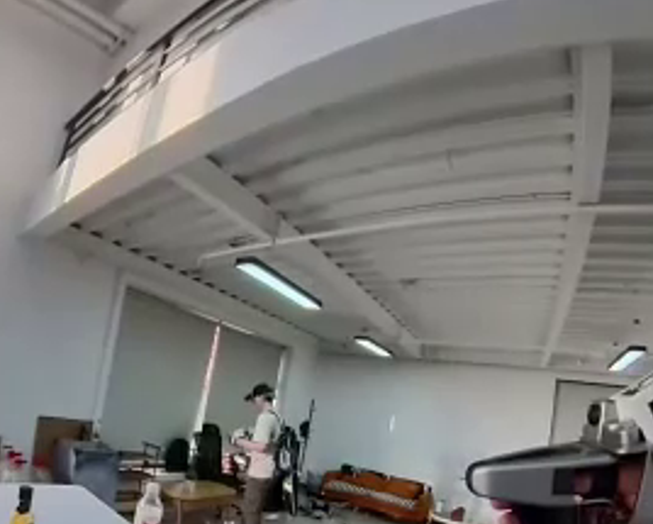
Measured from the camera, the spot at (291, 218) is 9.4 ft away.
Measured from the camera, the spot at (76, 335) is 9.7 ft away.
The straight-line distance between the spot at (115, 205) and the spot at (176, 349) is 6.9 ft.
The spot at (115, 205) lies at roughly 9.1 ft from the camera.
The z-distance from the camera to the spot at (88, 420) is 9.4 ft.
